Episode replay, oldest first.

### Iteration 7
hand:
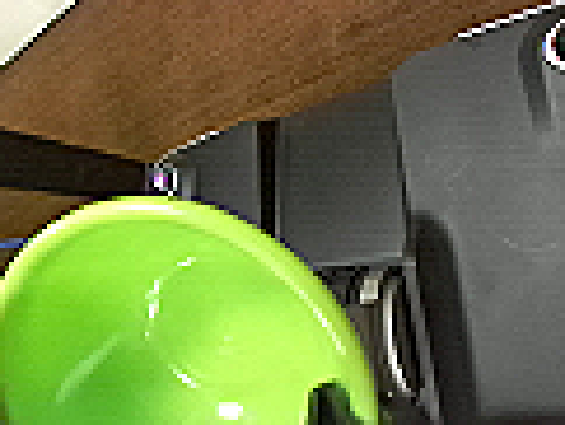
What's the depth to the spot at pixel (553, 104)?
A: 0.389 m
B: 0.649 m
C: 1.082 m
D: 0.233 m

A

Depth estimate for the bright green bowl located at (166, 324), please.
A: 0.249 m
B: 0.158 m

B


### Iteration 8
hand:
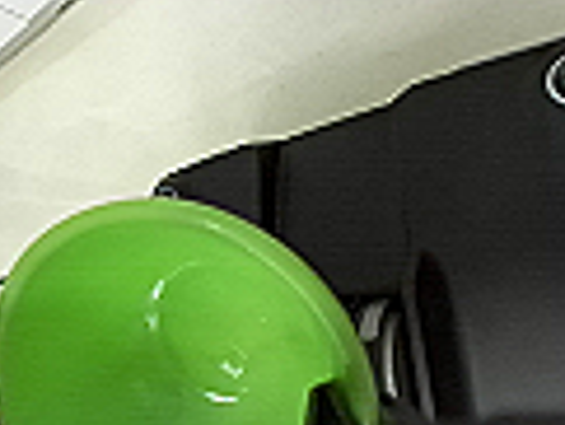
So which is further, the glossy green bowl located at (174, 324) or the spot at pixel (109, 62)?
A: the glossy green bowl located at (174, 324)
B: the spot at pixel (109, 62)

B

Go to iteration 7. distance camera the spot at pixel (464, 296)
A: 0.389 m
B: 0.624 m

A

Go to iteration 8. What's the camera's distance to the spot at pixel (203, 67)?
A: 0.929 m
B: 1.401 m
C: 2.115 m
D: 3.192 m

A

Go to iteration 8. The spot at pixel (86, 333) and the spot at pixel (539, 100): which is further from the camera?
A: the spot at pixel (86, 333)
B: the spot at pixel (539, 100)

B

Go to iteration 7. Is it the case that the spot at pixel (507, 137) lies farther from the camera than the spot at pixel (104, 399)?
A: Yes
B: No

A

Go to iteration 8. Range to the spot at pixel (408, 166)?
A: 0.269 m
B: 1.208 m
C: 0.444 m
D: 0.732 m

C

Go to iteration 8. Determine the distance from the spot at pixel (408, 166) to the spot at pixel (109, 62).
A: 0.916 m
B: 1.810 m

A

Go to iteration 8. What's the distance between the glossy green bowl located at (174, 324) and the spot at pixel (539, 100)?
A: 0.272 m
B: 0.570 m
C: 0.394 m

C

